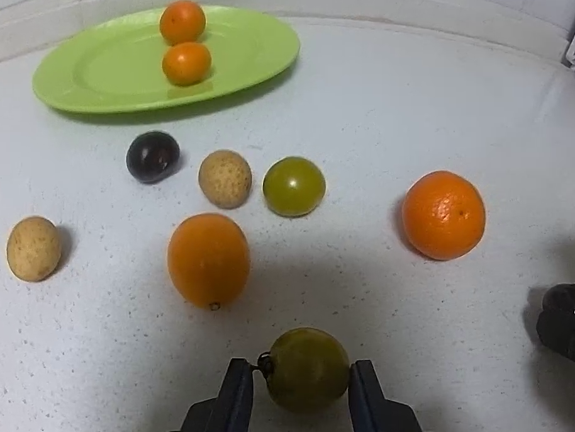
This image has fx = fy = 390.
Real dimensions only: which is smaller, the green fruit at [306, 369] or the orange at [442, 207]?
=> The green fruit.
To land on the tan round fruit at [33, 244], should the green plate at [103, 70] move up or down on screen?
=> Down.
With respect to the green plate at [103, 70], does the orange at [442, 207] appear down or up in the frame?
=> Down.
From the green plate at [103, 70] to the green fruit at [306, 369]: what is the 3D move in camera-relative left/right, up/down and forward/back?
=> 159 millimetres right, then 189 millimetres down, then 139 millimetres back.
